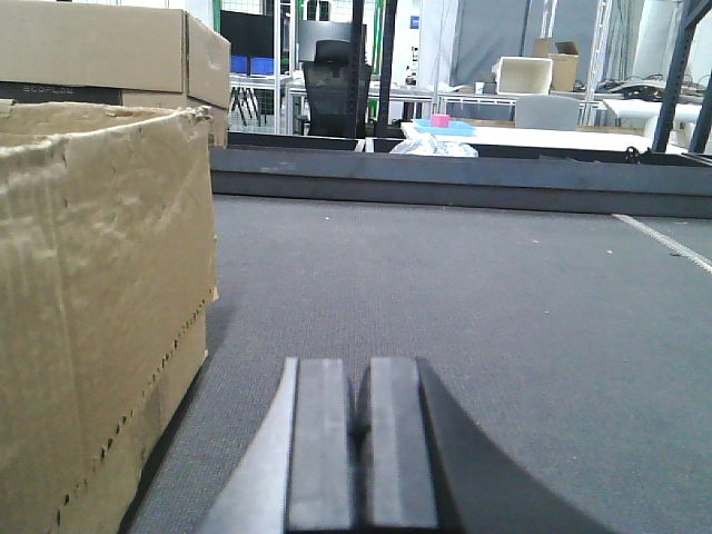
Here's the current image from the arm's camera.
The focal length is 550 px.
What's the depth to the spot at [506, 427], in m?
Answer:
approximately 0.402 meters
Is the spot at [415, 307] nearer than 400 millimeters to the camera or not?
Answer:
no
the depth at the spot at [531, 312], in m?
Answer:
approximately 0.560 meters
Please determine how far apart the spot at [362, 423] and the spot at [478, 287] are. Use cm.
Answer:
approximately 54.3 centimeters
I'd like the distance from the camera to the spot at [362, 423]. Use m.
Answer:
approximately 0.093 meters
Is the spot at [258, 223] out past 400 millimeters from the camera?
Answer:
yes
